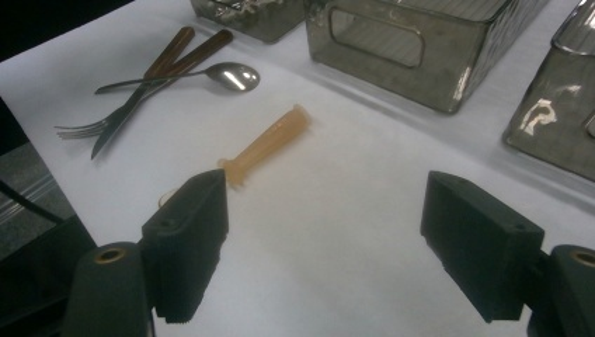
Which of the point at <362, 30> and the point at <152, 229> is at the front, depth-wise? point at <152, 229>
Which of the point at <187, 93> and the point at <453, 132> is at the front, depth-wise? point at <453, 132>
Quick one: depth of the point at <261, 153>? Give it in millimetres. 236
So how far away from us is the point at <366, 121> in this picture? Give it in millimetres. 248
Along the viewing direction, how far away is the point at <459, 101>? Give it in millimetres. 228
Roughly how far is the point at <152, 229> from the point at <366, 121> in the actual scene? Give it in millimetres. 207
